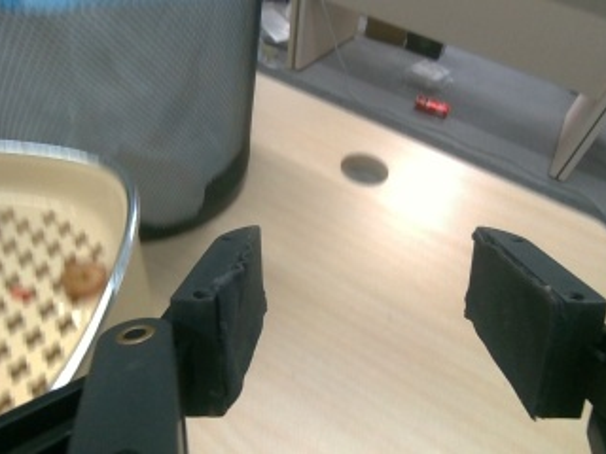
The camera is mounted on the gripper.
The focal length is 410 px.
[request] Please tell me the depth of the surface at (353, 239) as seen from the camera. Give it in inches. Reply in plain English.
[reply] From the lens, the surface at (353, 239) is about 14.1 in away.
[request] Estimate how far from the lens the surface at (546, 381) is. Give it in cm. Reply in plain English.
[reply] In this image, the depth of the surface at (546, 381) is roughly 6.9 cm.
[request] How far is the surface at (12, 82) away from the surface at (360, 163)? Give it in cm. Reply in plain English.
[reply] From the surface at (12, 82) to the surface at (360, 163) it is 29.6 cm.
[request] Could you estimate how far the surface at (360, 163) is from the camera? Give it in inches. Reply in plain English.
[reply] The distance from the camera to the surface at (360, 163) is 16.9 in.
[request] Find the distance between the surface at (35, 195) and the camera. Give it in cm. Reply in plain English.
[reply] The range from the camera to the surface at (35, 195) is 20.8 cm.
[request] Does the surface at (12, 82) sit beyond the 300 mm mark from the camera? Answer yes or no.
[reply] No
